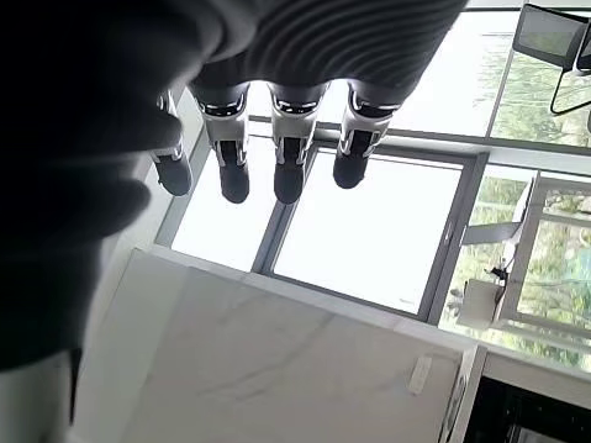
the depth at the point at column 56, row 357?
Around 0.06 metres

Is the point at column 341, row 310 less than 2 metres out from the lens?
Yes

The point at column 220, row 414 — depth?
Around 1.66 metres

